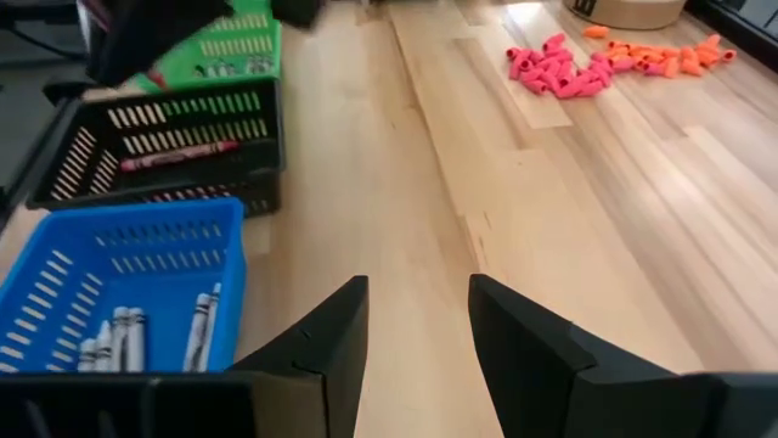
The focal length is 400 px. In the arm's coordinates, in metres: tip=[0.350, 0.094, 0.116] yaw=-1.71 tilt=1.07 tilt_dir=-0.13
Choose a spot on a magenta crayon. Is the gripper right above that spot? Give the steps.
Magenta crayon: at (161, 158)
Spot straight below the gripper: (411, 416)
Gap right in the image ≈ -0.197 m
Gap up in the image ≈ 0.190 m
Image right, in the arm's axes = (cos(yaw), sin(yaw)) = (cos(-1.71), sin(-1.71)) = (-0.139, -0.990)
Image up, in the arm's axes = (-sin(yaw), cos(yaw)) = (0.990, -0.139)
Move = gap right * image right + gap up * image up = -0.197 * (-0.139, -0.990) + 0.190 * (0.990, -0.139) = (0.215, 0.169) m
Goal = tip + move = (0.350, 0.094) + (0.215, 0.169) = (0.565, 0.263) m
Distance to move = sqrt(0.215^2 + 0.169^2) = 0.273 m
Lined up (within 0.02 m)? 0.273 >= 0.02, so no
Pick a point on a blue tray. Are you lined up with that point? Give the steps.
Blue tray: at (141, 256)
Spot straight below the gripper: (411, 416)
Gap right in the image ≈ -0.166 m
Gap up in the image ≈ 0.086 m
Image right, in the arm's axes = (cos(yaw), sin(yaw)) = (cos(-1.71), sin(-1.71)) = (-0.139, -0.990)
Image up, in the arm's axes = (-sin(yaw), cos(yaw)) = (0.990, -0.139)
Move = gap right * image right + gap up * image up = -0.166 * (-0.139, -0.990) + 0.086 * (0.990, -0.139) = (0.108, 0.152) m
Goal = tip + move = (0.350, 0.094) + (0.108, 0.152) = (0.458, 0.246) m
Distance to move = sqrt(0.108^2 + 0.152^2) = 0.186 m
Lined up (within 0.02 m)? 0.186 >= 0.02, so no
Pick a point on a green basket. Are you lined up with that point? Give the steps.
Green basket: at (227, 55)
Spot straight below the gripper: (411, 416)
Gap right in the image ≈ -0.184 m
Gap up in the image ≈ 0.356 m
Image right, in the arm's axes = (cos(yaw), sin(yaw)) = (cos(-1.71), sin(-1.71)) = (-0.139, -0.990)
Image up, in the arm's axes = (-sin(yaw), cos(yaw)) = (0.990, -0.139)
Move = gap right * image right + gap up * image up = -0.184 * (-0.139, -0.990) + 0.356 * (0.990, -0.139) = (0.378, 0.133) m
Goal = tip + move = (0.350, 0.094) + (0.378, 0.133) = (0.728, 0.227) m
Distance to move = sqrt(0.378^2 + 0.133^2) = 0.401 m
Lined up (within 0.02 m)? 0.401 >= 0.02, so no
